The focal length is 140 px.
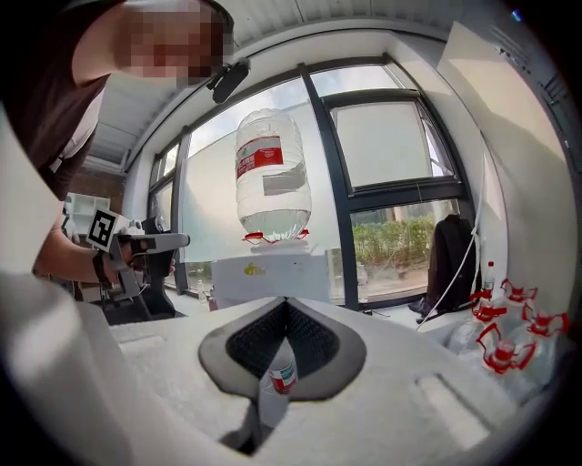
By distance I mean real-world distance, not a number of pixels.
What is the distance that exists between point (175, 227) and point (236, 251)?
2.929 ft

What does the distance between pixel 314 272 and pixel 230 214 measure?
3.383 ft

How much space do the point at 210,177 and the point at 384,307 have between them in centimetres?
176.6

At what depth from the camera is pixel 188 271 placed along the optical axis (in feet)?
4.239

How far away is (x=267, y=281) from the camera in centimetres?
27.9

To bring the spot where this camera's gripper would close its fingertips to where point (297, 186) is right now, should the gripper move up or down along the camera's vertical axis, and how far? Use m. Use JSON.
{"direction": "up", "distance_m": 0.171}

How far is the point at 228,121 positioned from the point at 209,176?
0.655m

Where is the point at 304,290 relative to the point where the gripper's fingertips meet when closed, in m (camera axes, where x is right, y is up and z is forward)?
(0.036, -0.068, 0.156)

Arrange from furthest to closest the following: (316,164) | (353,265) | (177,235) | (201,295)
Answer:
(201,295) > (316,164) > (353,265) > (177,235)

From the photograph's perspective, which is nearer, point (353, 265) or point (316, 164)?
point (353, 265)

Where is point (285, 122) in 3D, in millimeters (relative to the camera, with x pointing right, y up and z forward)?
(-14, 343, 372)

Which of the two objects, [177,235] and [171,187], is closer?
[177,235]

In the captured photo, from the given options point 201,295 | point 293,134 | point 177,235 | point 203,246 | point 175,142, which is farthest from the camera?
point 175,142

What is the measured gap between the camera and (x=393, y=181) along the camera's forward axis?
0.685 m

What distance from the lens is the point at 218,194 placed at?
116.5 cm

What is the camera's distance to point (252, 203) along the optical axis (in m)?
0.348

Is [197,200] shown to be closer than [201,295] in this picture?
No

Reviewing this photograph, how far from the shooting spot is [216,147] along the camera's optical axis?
47.82 inches

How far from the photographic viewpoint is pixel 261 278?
284mm

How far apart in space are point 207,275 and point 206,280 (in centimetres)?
6.4

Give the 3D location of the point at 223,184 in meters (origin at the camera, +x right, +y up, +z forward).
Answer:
(-0.604, 0.420, 1.152)

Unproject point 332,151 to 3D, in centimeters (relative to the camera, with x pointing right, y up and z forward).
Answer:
(26.7, 49.1, 77.0)

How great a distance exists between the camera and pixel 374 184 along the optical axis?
2.362 feet

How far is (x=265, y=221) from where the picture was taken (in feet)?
1.123

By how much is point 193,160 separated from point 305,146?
134.7cm

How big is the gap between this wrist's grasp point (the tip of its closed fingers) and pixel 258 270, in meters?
0.193

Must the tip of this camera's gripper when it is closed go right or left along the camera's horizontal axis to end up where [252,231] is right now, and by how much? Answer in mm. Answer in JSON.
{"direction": "left", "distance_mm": 91}
